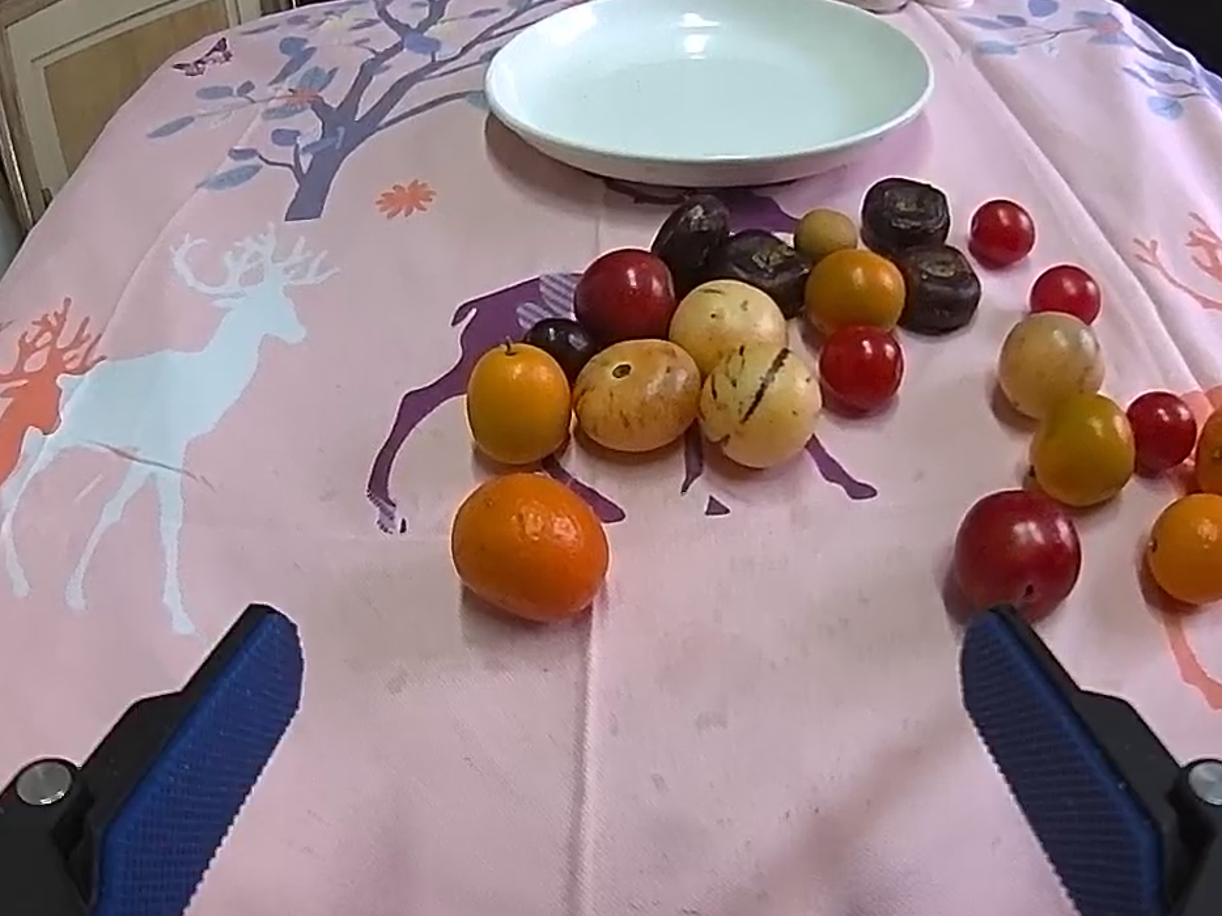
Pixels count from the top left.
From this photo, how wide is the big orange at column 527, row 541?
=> 1.8 inches
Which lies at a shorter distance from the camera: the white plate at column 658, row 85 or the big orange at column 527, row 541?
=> The big orange
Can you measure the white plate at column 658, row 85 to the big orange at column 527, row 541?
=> 13.6 inches
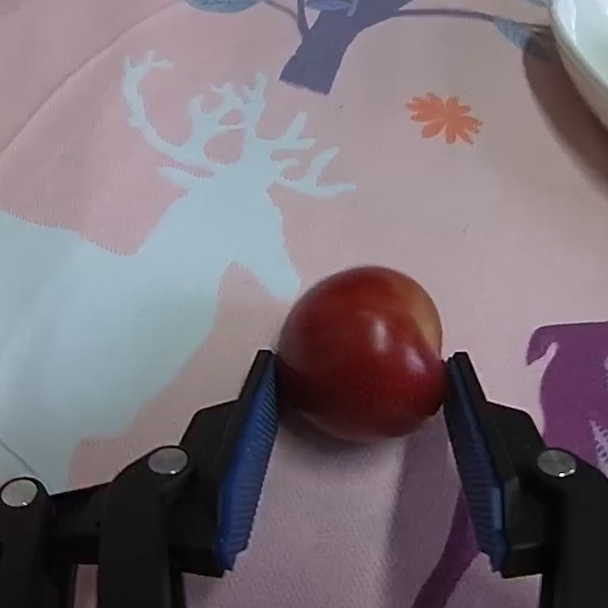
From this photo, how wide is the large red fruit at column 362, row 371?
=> 1.4 inches
